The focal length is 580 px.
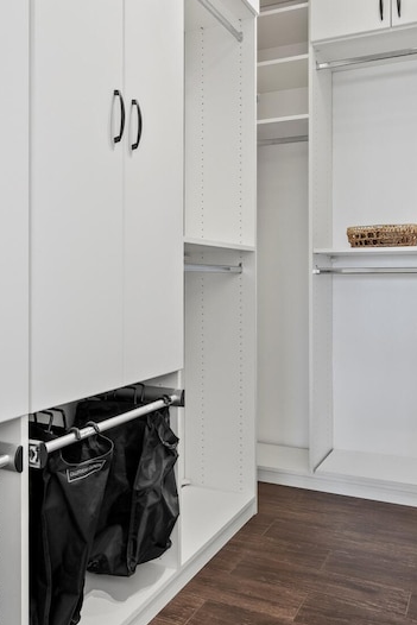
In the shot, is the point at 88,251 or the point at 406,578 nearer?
the point at 88,251

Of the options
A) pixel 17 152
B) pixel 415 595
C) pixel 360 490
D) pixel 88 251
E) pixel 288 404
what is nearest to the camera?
pixel 17 152

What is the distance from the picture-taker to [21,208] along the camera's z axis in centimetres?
133

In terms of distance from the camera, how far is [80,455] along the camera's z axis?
5.39ft

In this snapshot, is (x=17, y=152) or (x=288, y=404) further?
(x=288, y=404)

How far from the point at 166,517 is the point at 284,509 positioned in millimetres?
1039

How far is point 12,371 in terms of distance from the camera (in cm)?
133

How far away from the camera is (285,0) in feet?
10.7

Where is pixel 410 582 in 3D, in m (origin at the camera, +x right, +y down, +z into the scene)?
(0.72, 0.96, 2.05)

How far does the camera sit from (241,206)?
2.55 m

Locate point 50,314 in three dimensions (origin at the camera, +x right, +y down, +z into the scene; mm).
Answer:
(-375, 2, 1430)

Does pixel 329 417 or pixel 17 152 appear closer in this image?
pixel 17 152

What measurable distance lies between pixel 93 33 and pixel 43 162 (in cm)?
41

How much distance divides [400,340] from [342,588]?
1.39m

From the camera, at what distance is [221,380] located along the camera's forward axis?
2.72m

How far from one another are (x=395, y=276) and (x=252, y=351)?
96cm

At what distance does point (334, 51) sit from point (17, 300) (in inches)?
89.4

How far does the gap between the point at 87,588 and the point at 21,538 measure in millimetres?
675

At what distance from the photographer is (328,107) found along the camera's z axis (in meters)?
3.07

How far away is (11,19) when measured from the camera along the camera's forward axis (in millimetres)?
1267

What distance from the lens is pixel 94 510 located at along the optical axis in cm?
155

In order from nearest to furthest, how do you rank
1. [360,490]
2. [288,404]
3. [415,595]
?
[415,595]
[360,490]
[288,404]

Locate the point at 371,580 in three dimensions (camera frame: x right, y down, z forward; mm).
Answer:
(585, 953, 2068)
